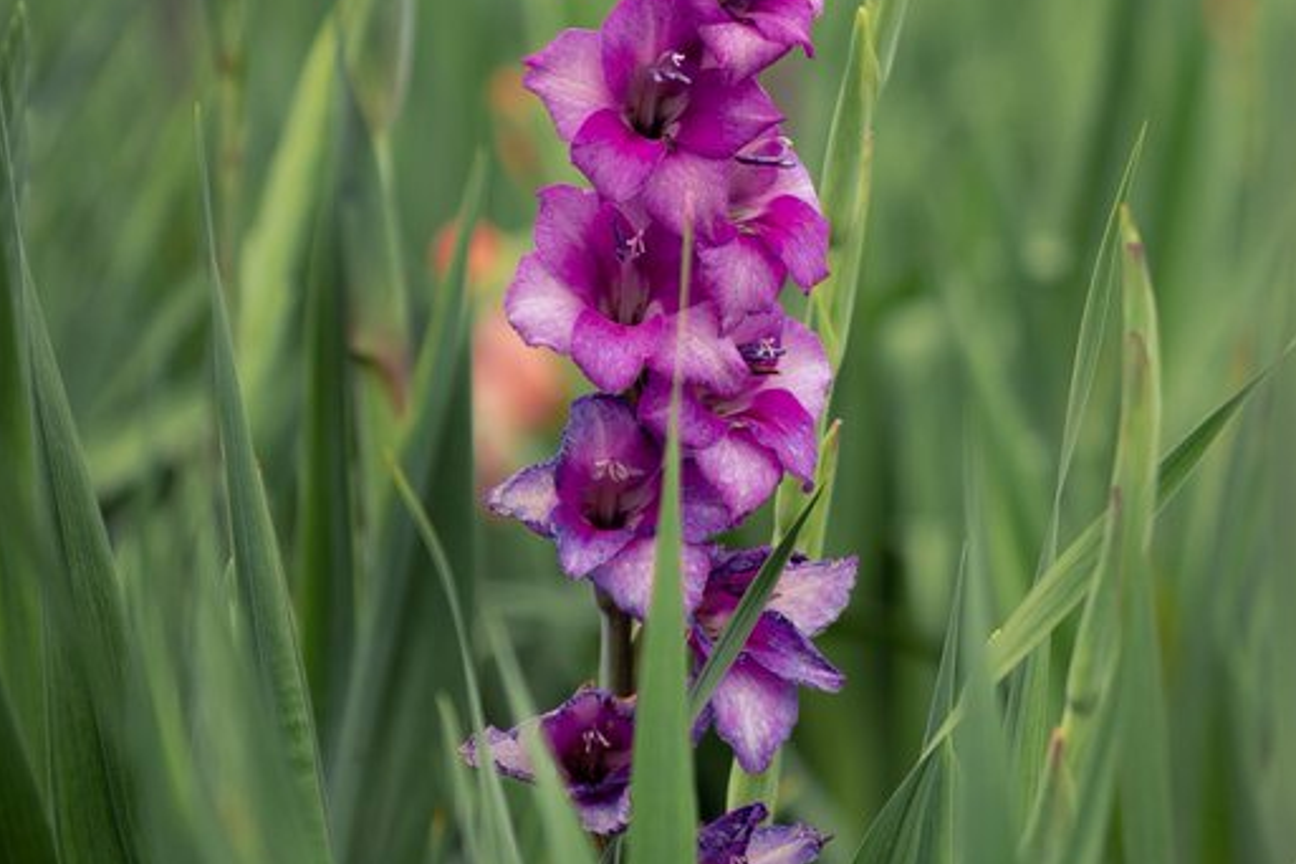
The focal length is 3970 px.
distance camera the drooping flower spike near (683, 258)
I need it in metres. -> About 1.26 m.
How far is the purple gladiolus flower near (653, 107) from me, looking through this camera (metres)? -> About 1.30 m.
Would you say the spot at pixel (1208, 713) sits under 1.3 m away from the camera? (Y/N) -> N.
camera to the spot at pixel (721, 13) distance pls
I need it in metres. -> About 1.28 m.
